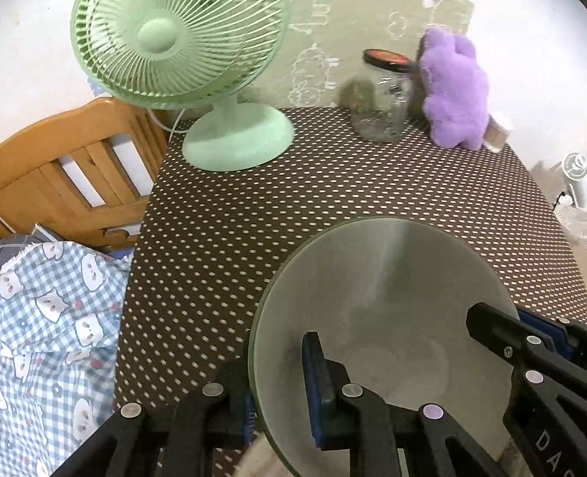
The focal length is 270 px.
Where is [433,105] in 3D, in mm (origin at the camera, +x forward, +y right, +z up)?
(353, 226, 219)

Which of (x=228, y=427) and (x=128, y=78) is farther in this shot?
(x=128, y=78)

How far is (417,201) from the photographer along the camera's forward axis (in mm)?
317

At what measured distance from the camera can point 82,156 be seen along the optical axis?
16.19 inches

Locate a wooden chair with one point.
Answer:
[50,174]

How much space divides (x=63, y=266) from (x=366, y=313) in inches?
28.47

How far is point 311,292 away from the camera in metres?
0.11

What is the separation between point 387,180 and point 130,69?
32.4 centimetres

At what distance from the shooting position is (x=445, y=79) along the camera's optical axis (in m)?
0.32

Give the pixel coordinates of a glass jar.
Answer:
(384, 95)

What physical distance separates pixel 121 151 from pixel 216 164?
0.28 metres

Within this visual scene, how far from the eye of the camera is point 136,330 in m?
0.22

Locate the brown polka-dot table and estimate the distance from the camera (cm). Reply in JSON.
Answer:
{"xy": [321, 200], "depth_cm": 31.4}

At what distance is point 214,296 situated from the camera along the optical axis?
24.6 centimetres

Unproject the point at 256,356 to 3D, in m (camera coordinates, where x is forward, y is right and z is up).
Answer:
(0.080, -0.012, -0.038)

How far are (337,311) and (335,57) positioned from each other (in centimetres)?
42.6

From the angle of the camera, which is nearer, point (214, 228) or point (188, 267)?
point (188, 267)

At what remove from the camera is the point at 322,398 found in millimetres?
70

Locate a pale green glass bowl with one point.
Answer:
(386, 313)

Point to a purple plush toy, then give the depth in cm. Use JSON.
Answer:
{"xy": [456, 91], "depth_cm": 32.2}

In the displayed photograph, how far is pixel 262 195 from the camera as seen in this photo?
1.046 ft

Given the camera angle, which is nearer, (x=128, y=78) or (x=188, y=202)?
(x=128, y=78)

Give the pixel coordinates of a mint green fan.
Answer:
(181, 43)
